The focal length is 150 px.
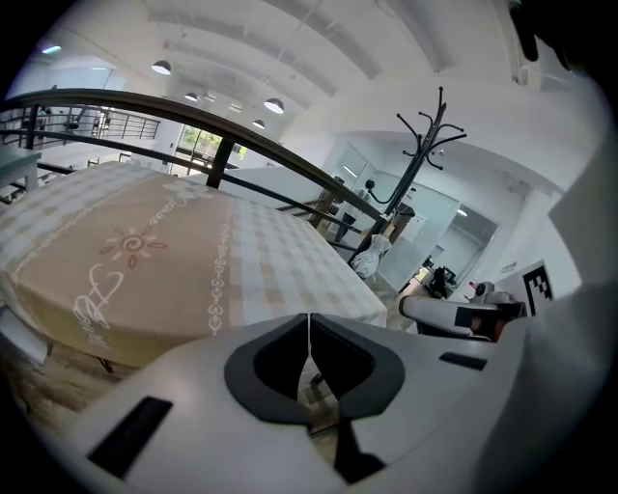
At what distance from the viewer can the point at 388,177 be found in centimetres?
335.3

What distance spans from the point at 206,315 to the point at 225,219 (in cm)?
28.4

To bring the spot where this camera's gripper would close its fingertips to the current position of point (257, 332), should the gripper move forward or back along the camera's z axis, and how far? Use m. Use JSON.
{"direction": "back", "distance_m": 0.037}

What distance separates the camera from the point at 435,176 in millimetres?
2409

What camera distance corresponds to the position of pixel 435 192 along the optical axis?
8.179 feet

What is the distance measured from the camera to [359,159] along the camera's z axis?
3.339 m

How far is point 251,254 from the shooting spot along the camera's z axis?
0.299 metres

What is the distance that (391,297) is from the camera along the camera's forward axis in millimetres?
2371

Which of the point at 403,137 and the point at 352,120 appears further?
the point at 352,120

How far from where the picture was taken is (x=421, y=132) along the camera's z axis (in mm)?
1205

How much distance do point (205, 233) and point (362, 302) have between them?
0.409 m

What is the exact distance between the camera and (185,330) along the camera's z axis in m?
0.120

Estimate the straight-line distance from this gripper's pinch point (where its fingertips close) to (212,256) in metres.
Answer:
0.220

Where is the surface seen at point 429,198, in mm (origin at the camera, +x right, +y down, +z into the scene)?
(2653, -1024, 2589)

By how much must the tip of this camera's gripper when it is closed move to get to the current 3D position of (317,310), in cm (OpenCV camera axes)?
(0.8, 6.8, 14.6)

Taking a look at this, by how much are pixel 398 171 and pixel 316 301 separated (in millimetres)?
3960

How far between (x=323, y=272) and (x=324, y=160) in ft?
10.514

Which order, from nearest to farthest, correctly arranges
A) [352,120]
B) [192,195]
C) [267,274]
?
1. [267,274]
2. [192,195]
3. [352,120]

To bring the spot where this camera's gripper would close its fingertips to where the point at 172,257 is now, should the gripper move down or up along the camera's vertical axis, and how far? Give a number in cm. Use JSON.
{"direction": "up", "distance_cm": 3.4}

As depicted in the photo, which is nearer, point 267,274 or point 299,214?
point 267,274

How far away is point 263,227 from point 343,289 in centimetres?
29.9

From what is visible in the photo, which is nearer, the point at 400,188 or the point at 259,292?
the point at 259,292

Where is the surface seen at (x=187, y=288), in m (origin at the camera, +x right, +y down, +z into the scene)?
(-0.162, 0.060, 0.159)

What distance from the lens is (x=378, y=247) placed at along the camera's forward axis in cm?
62.8

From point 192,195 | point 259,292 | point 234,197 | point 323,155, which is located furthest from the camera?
point 323,155

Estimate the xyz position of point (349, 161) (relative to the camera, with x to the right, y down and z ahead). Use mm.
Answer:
(1011, -2071, 3270)

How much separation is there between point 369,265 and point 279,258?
463 mm
